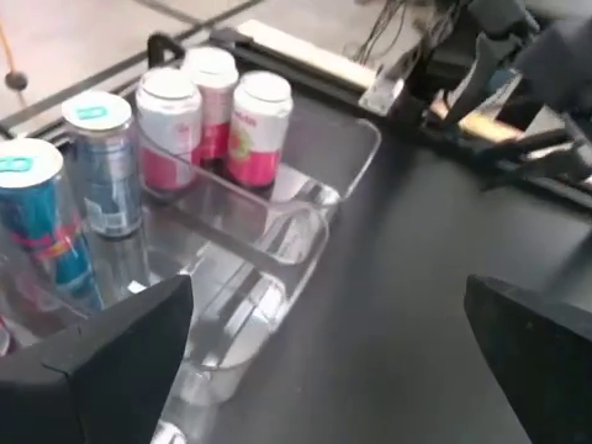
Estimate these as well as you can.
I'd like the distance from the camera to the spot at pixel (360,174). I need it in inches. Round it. The camera is separated from the spot at pixel (360,174) by 22 inches.
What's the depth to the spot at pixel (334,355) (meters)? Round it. From the viewpoint of this photo, the spot at pixel (334,355) is 0.37 meters away.
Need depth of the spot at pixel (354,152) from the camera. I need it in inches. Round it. The spot at pixel (354,152) appears at a camera distance of 23 inches.
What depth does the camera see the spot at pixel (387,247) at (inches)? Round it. The spot at pixel (387,247) has a depth from the camera of 19 inches.
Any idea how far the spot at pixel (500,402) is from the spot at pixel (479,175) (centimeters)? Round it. The vector from the spot at pixel (500,402) to the spot at pixel (479,175) has a length of 36 centimeters.
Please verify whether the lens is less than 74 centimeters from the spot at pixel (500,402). yes
